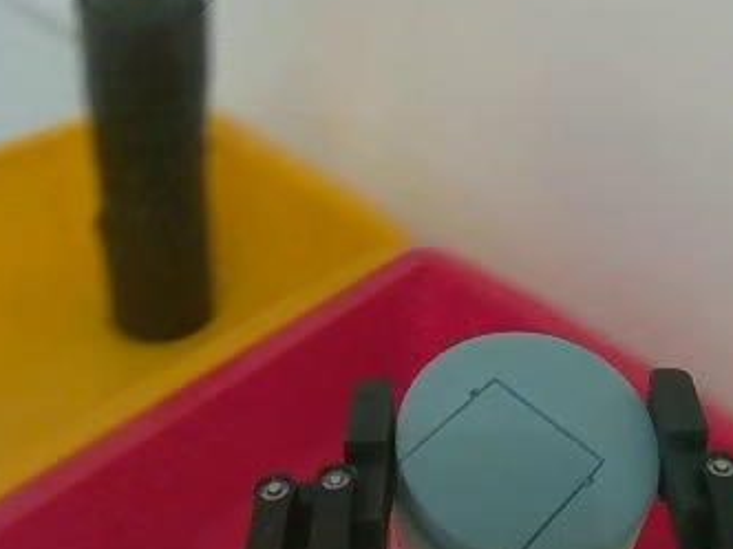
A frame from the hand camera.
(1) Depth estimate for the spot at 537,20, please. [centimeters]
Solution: 36.2cm or so.
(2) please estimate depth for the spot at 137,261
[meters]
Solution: 0.358m.
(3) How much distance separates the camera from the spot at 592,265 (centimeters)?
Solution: Depth: 39.1cm.
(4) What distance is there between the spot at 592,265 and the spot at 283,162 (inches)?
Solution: The distance is about 5.9in.
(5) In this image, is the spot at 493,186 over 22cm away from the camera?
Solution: yep
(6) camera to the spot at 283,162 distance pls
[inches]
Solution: Close to 16.1in.
